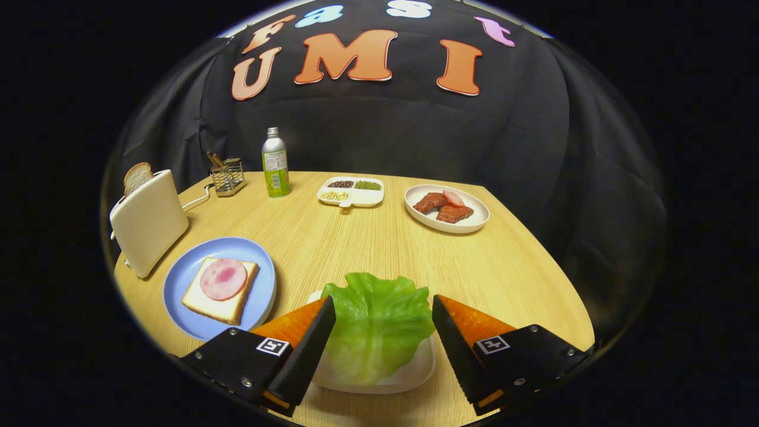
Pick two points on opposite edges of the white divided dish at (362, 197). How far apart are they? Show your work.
Actual span ≈ 16.6 cm
Opposite edges: (317, 192), (383, 192)
Apparent span = 383 − 317 = 66 px
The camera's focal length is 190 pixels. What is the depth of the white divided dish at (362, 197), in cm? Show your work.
Distance from the camera = focal length × actual span / apparent span = 190 × 16.6 / 66 = 47.8 cm
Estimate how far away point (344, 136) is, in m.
0.619
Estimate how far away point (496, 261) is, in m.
0.296
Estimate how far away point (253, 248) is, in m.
0.235
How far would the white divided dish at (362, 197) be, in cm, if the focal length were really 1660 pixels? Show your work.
Distance from the camera = focal length × actual span / apparent span = 1660 × 16.6 / 66 = 417.5 cm
